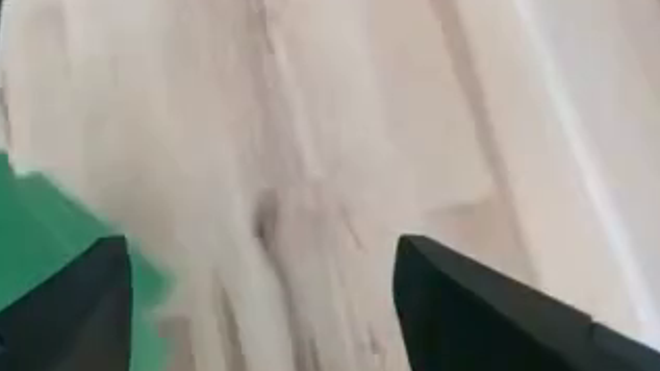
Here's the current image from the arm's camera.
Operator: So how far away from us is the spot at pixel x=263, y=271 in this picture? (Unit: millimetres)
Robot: 371 millimetres.
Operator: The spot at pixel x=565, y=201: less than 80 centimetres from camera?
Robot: Yes.
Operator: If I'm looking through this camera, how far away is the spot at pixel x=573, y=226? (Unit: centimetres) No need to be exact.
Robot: 38 centimetres.
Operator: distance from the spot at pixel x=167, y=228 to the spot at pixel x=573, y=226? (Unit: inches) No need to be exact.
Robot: 9 inches.
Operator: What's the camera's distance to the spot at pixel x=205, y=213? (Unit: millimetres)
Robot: 378 millimetres.
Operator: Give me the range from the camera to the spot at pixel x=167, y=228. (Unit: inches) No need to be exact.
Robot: 15 inches.
